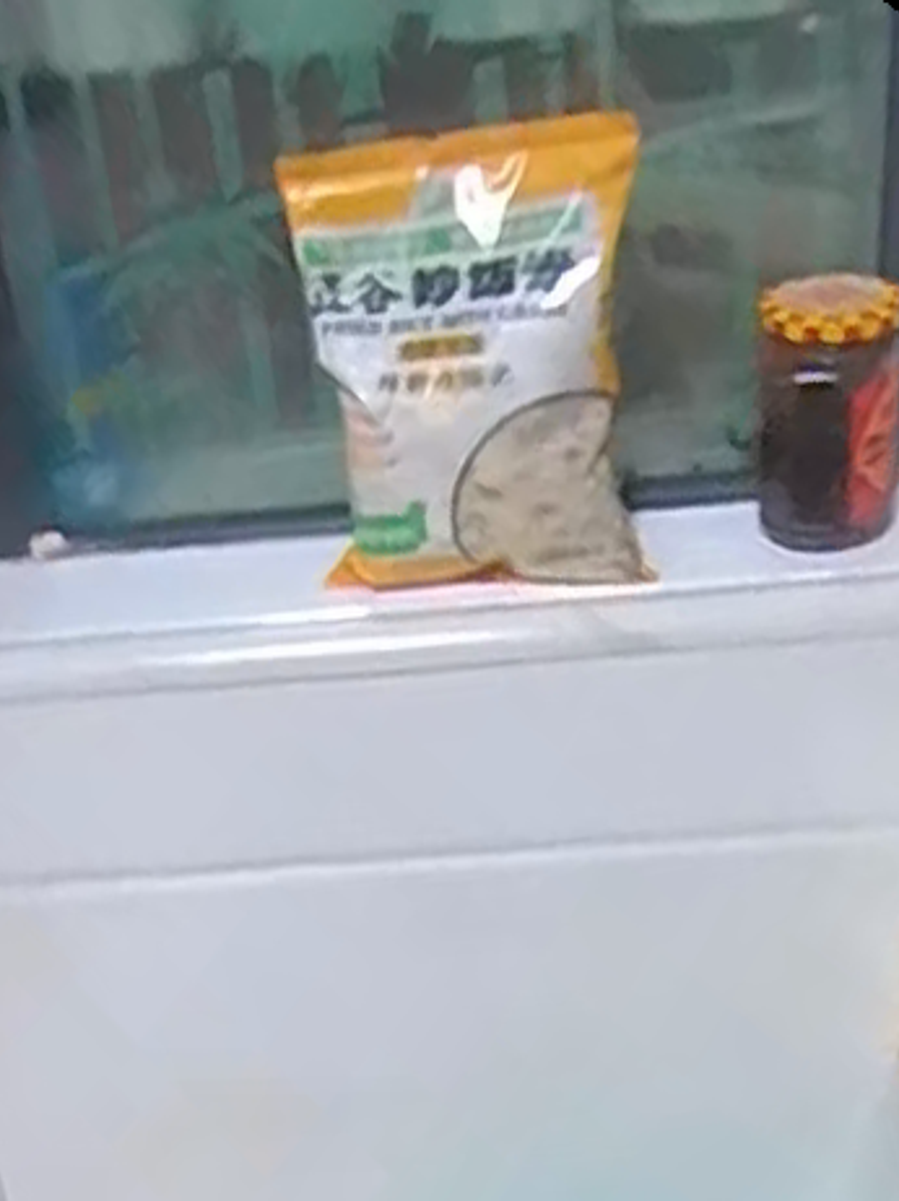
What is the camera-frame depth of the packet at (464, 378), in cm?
72.1
